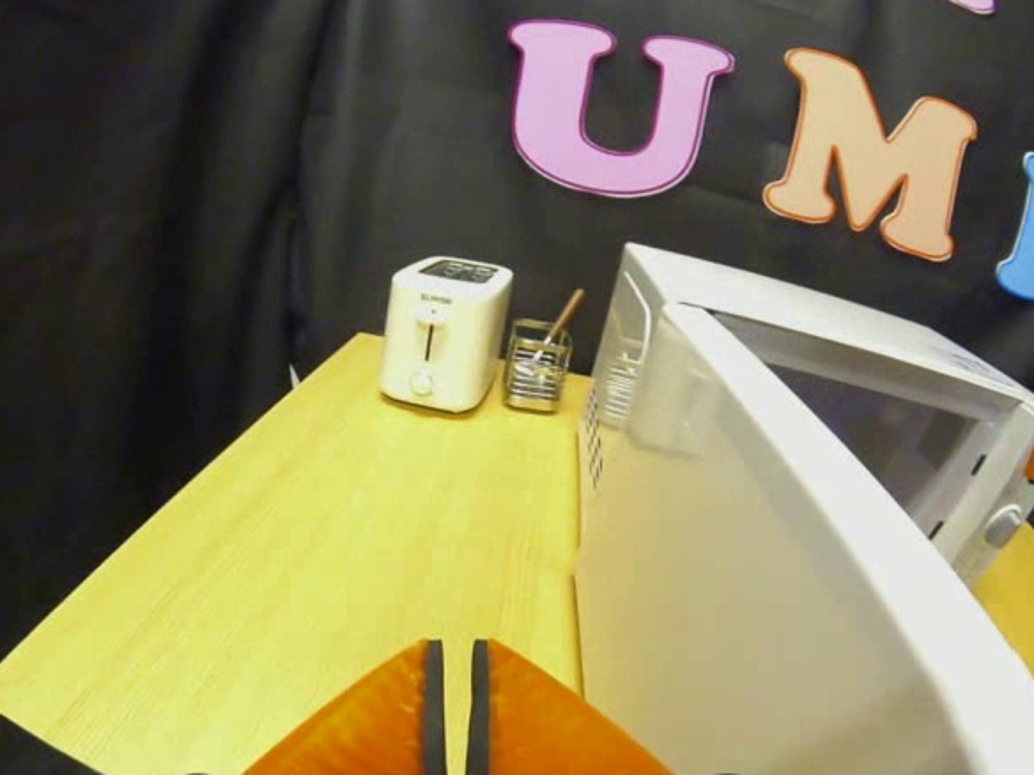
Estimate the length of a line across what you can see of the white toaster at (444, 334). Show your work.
True size ≈ 13.0 cm
Edges: (385, 323), (498, 344)
Apparent size = √((498 − 385)² + (344 − 323)²) = 115 px
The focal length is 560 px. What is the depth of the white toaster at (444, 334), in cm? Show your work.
Distance = focal length × true size ÷ apparent size = 560 × 13.0 ÷ 115 = 63.3 cm
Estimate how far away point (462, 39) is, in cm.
70.7
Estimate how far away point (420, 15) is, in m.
0.693
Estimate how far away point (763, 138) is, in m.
0.635
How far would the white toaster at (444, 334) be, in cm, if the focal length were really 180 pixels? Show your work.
Distance = focal length × true size ÷ apparent size = 180 × 13.0 ÷ 115 = 20.3 cm
